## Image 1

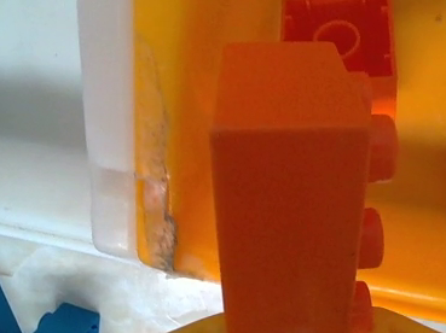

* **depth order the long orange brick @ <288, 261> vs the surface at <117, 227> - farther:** the surface at <117, 227>
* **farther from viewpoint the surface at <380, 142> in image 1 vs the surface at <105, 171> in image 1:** the surface at <105, 171> in image 1
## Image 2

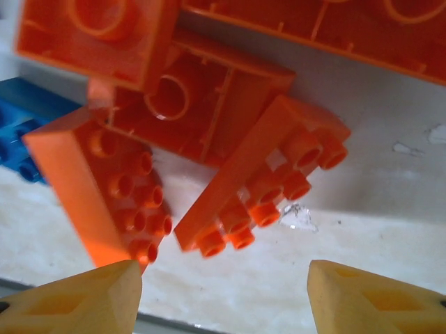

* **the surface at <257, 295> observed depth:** 147 millimetres
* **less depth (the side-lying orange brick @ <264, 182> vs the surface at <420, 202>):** the side-lying orange brick @ <264, 182>
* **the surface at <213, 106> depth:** 79 millimetres
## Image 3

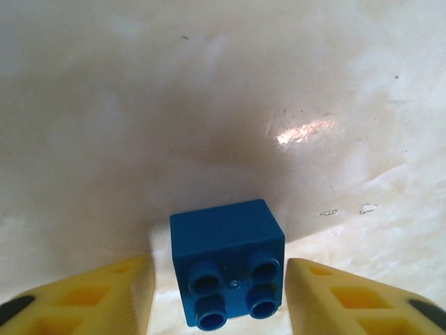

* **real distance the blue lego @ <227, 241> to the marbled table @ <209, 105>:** 37 millimetres
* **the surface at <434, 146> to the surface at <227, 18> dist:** 85 millimetres
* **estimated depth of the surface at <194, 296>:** 80 millimetres
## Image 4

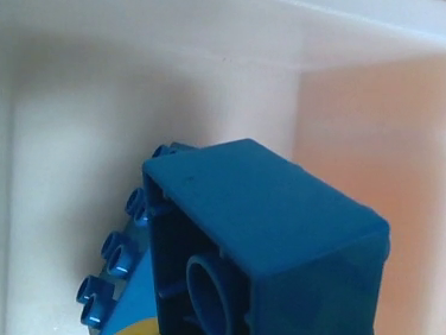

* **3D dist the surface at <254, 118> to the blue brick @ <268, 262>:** 124 millimetres
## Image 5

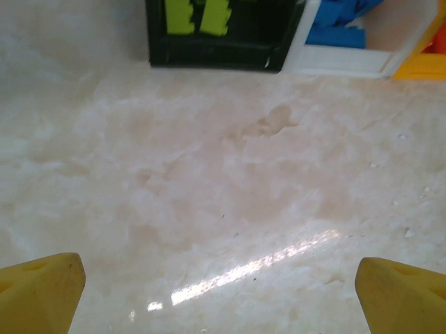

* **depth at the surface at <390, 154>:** 320 millimetres
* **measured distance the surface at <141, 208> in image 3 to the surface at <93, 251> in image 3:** 23 millimetres
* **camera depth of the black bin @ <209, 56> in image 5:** 237 millimetres
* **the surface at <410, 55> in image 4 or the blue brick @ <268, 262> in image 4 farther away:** the surface at <410, 55> in image 4
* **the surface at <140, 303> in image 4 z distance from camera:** 131 millimetres
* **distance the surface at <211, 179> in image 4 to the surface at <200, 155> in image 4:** 8 millimetres
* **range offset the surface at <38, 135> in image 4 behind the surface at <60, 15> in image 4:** 32 millimetres
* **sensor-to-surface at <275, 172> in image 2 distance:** 79 millimetres
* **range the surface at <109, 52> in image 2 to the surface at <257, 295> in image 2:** 135 millimetres
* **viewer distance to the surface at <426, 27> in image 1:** 137 millimetres
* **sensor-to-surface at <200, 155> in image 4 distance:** 78 millimetres
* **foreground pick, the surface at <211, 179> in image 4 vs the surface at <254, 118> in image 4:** the surface at <211, 179> in image 4
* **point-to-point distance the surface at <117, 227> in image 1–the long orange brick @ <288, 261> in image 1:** 49 millimetres
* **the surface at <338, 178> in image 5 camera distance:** 308 millimetres
